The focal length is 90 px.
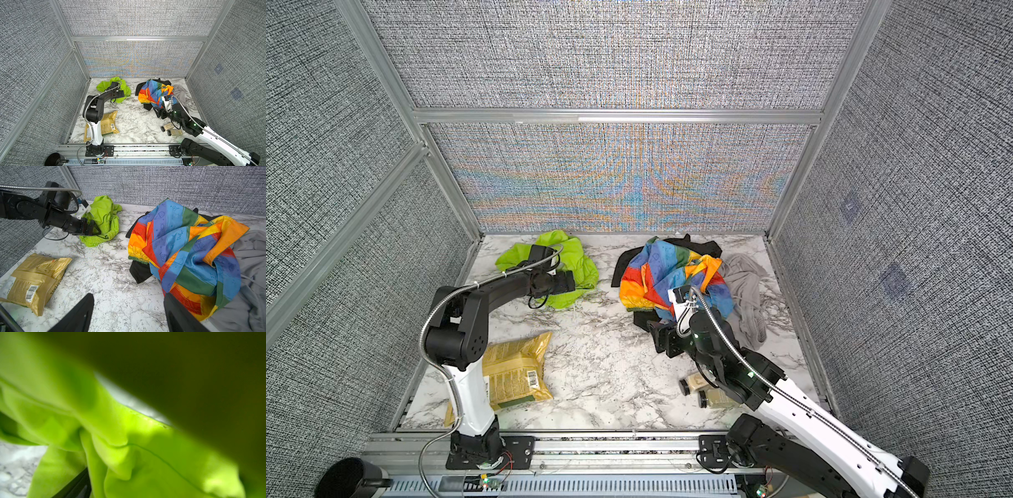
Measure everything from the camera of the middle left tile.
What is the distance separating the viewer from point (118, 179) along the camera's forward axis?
1.911ft

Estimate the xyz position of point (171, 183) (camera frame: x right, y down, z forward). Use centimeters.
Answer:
(22.0, -29.8, 47.9)

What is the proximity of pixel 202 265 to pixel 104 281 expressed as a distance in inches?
12.22

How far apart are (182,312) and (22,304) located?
472 millimetres

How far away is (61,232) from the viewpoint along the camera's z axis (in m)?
0.572

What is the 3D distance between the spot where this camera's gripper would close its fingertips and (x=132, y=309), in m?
0.236

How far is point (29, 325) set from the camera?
31.4cm

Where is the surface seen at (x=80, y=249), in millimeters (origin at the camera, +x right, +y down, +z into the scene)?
(-240, 19, 465)

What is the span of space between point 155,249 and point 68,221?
1.042 ft

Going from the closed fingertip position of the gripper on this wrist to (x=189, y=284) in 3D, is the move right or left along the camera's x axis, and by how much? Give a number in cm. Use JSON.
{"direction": "right", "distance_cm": 14.7}

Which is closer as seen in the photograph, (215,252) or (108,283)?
(215,252)

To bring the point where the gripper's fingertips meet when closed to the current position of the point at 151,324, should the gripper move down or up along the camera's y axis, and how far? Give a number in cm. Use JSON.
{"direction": "down", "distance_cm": 15.5}

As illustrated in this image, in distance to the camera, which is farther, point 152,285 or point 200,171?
point 200,171

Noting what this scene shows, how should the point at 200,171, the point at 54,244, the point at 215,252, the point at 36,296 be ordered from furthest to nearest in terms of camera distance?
the point at 54,244
the point at 200,171
the point at 36,296
the point at 215,252

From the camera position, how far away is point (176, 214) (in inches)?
12.34

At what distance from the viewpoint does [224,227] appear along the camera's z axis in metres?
0.224

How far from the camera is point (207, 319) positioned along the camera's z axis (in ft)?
0.808

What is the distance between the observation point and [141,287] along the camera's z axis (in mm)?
318

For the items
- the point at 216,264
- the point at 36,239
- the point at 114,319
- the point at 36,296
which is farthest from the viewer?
the point at 36,239

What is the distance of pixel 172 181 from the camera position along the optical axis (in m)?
0.471

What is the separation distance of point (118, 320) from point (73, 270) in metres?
0.271

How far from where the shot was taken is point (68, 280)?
1.257 ft

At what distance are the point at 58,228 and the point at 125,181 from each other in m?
0.509

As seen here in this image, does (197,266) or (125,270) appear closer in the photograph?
(197,266)

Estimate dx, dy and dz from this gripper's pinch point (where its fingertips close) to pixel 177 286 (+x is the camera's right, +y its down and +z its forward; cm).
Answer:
(12.3, 4.7, 14.0)

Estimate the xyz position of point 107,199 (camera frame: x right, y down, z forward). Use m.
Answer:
(-0.109, -0.221, 0.473)

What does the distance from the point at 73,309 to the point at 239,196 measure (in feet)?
2.200
